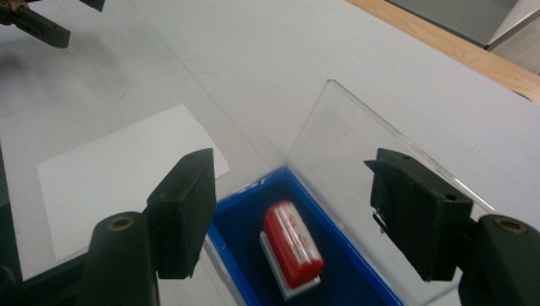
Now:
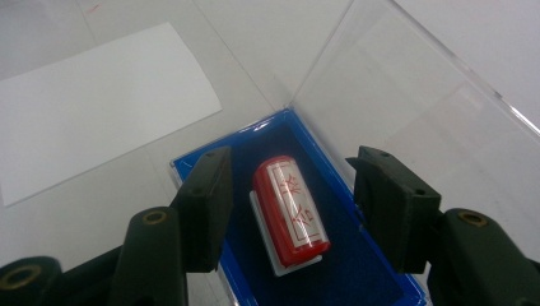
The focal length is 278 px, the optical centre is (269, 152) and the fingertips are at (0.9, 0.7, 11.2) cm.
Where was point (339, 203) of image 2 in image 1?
[331, 239]
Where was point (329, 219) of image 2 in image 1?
[323, 250]
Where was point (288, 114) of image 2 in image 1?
[284, 170]
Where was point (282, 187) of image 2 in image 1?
[286, 223]
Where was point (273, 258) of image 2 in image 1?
[282, 283]
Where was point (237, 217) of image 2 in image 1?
[250, 254]
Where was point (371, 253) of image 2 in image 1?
[359, 276]
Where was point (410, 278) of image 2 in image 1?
[395, 297]
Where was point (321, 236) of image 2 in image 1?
[317, 256]
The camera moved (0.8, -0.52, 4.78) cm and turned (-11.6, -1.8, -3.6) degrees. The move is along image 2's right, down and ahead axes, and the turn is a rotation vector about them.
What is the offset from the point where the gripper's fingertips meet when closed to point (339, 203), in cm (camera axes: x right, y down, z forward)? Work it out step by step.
Match in image 1: (331, 239)
Lens distortion: small
Corrected for the turn = (331, 239) rotated by (11.6, 1.8, 3.6) degrees = (334, 184)
Disparity in y = 184 - 203 = -19 px
Pixels from centre = 184 - 152 = 32 px
Depth = (focal length * move down - pixels from centre * move ahead) / disparity = (278 * (-0.52) - 32 * 4.78) / (-19) = (-144.56 - 152.96) / (-19) = -297.52 / (-19) = 15.7 cm
Right of the camera = (x - centre x) * depth / focal length = (339 - 269) * 15.7 / 278 = 4.0 cm
Down from the camera = (y - centre y) * depth / focal length = (203 - 152) * 15.7 / 278 = 2.9 cm
From the fingertips = (right, down, depth) - fingertips = (4.0, 2.9, 15.7) - (0.9, 0.7, 11.2) = (3.1, 2.2, 4.5) cm
Between the fingers? no
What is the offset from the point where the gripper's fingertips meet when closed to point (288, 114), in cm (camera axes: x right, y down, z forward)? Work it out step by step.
Match in image 1: (284, 170)
Lens distortion: small
Corrected for the turn = (284, 170) rotated by (11.6, 1.8, 3.6) degrees = (294, 115)
Disparity in x = 294 - 288 = 6 px, too small to triangulate
Depth by eye: about 18.1 cm
Right of the camera = (x - centre x) * depth / focal length = (288 - 269) * 18.1 / 278 = 1.2 cm
Down from the camera = (y - centre y) * depth / focal length = (114 - 152) * 18.1 / 278 = -2.5 cm
From the fingertips = (right, down, depth) - fingertips = (1.2, -2.5, 18.1) - (0.9, 0.7, 11.2) = (0.3, -3.2, 6.9) cm
Between the fingers? no
